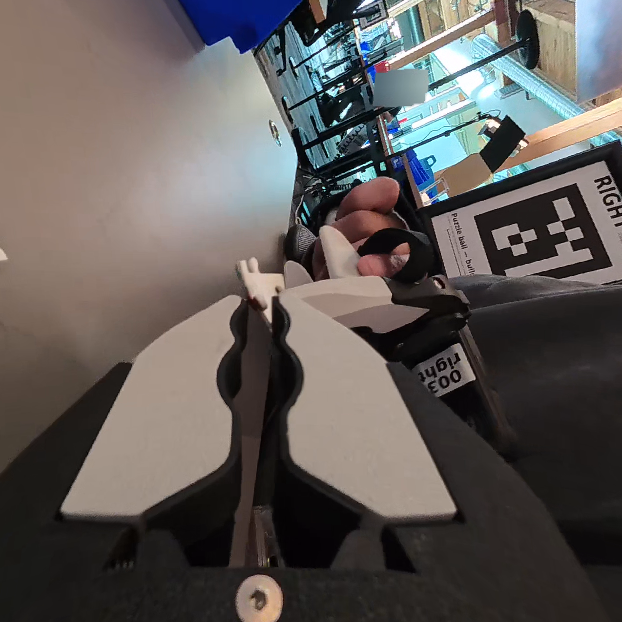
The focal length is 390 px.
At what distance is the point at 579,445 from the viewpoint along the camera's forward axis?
273mm

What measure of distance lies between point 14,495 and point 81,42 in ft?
0.794

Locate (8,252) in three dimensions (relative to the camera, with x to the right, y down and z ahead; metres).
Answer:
(-0.111, -0.021, 0.131)

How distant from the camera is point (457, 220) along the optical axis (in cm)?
75.3

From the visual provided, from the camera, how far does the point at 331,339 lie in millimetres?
104

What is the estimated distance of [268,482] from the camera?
0.261 metres

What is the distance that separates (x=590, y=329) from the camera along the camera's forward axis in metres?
0.320

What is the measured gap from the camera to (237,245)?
0.321 metres

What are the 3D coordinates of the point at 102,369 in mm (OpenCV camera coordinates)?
(-90, 26, 156)

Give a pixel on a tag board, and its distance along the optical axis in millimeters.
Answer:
[547,224], 700 millimeters

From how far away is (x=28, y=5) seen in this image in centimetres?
17.6

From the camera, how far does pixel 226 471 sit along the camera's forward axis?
0.221ft

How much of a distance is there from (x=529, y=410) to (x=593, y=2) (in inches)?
175.43

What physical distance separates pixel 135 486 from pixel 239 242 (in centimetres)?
28.2

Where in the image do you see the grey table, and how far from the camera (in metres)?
(24, 113), 0.156 metres
